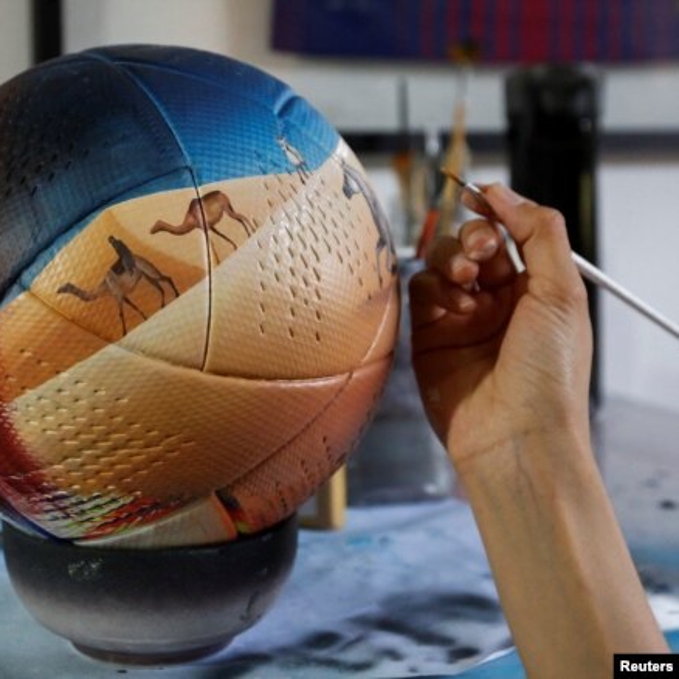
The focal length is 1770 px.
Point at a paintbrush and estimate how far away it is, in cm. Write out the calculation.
Position in the image: (579, 261)
Endpoints: (442, 171), (678, 332)
Size in pixels = √((678 - 442)² + (332 - 171)²) = 286 px
Actual size ≈ 13.1 cm
Depth = focal length × actual size / size in pixels = 1770 × 13.1 / 286 = 81.1 cm
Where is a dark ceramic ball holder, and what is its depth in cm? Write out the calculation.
Position in the image: (149, 591)
Endpoints: (19, 597), (279, 588)
Size in pixels = √((279 - 19)² + (597 - 588)²) = 260 px
Actual size ≈ 11.0 cm
Depth = focal length × actual size / size in pixels = 1770 × 11.0 / 260 = 74.9 cm
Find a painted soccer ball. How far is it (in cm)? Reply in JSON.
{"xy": [141, 298], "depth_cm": 69.0}
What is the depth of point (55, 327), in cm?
69.3
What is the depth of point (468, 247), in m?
0.817
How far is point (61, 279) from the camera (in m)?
0.694
